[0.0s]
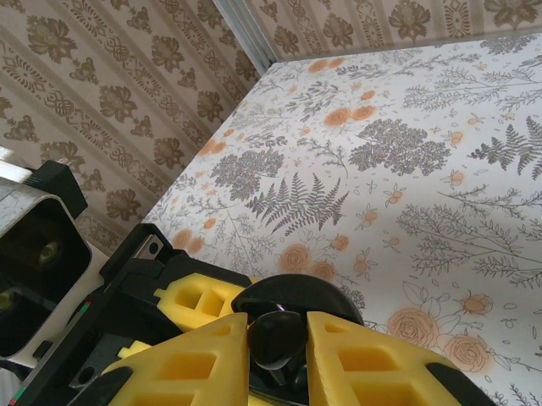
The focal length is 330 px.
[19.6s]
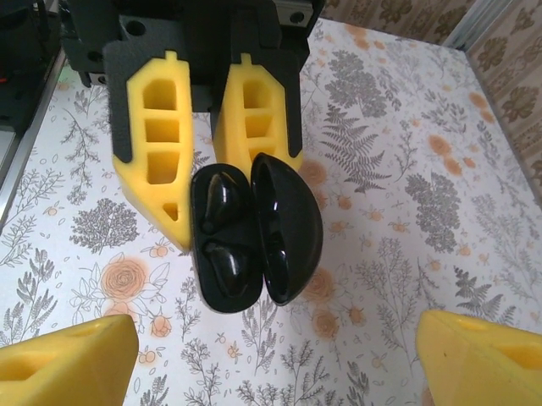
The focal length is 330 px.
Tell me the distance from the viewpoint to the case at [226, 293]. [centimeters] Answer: 9.8 cm
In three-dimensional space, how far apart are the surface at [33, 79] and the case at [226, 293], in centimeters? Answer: 42.6 cm
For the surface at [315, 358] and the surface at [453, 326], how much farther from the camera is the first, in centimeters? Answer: 24.4 cm
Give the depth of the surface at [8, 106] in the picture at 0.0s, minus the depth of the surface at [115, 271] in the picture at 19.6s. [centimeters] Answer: 19.9 cm
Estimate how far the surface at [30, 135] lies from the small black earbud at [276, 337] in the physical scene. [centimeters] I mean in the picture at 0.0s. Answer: 62.6 cm
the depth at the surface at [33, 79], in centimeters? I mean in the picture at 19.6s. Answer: 38.2 cm
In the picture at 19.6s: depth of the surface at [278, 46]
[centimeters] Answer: 11.8 cm
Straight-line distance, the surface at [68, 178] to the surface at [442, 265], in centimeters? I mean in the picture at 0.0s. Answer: 29.2 cm
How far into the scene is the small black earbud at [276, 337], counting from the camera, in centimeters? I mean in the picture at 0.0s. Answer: 8.4 cm
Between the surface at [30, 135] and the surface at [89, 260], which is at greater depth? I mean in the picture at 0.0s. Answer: The surface at [30, 135]
